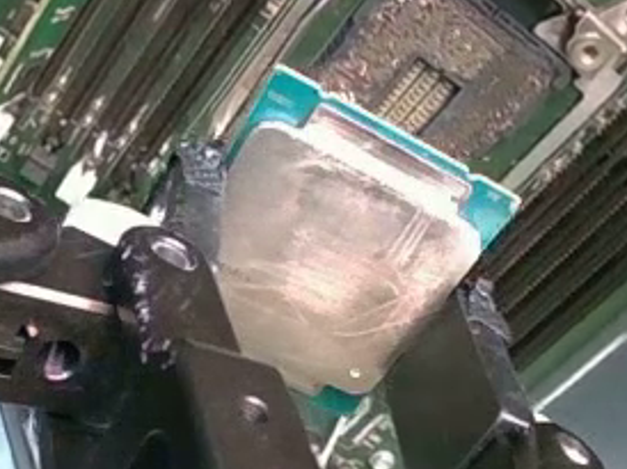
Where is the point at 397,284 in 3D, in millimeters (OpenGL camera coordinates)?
(13, -8, -148)

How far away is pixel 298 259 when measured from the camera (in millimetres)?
145

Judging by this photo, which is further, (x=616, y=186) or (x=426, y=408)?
(x=616, y=186)

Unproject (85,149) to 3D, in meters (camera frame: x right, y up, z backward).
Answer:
(-0.056, 0.021, -0.223)

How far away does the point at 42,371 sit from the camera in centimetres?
10.5

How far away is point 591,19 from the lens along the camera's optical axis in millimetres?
214

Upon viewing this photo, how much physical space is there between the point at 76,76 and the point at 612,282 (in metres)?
0.15

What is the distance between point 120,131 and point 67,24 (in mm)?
31

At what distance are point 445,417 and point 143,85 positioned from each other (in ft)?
0.41

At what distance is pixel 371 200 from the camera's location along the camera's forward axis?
5.62 inches

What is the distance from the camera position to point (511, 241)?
0.819ft

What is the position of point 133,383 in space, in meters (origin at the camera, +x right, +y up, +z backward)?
(-0.019, -0.016, -0.096)

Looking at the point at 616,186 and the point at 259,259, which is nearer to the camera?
the point at 259,259

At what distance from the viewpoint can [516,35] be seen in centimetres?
21.8

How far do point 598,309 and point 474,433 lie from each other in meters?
0.15

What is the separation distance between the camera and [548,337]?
0.27 meters

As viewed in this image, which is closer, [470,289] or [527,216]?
[470,289]

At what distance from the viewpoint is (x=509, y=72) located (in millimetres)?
223

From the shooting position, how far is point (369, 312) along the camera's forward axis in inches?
5.90

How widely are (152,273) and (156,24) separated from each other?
12.2cm

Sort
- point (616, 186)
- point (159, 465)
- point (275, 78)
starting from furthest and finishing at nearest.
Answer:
point (616, 186)
point (275, 78)
point (159, 465)

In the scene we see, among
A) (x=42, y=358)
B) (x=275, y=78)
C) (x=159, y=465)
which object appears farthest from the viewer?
(x=275, y=78)

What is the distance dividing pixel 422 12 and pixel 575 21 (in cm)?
3.5
